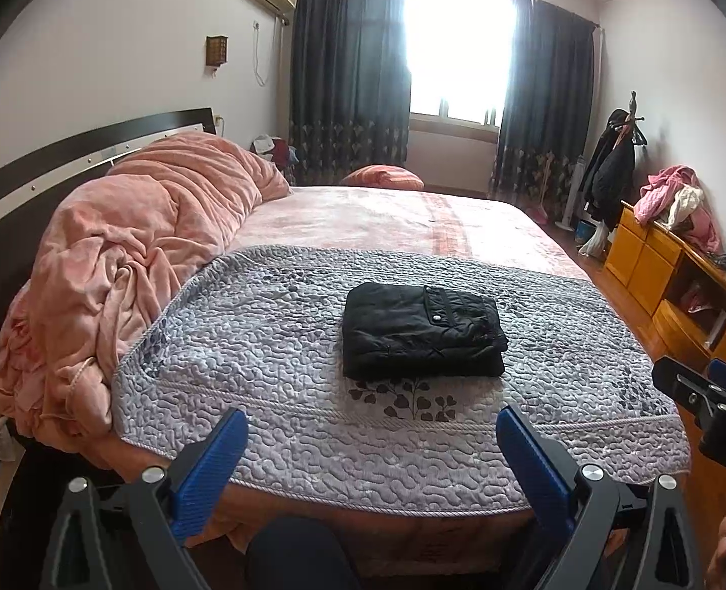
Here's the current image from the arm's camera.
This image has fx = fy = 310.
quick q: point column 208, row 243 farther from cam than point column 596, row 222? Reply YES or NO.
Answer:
NO
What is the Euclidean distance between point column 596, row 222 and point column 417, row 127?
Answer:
2.16 m
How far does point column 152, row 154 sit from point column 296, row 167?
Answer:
2.51 m
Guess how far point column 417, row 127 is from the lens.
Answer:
2.95 m
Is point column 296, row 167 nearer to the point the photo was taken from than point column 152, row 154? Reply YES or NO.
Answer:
NO
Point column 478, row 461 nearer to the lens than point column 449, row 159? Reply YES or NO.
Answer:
YES
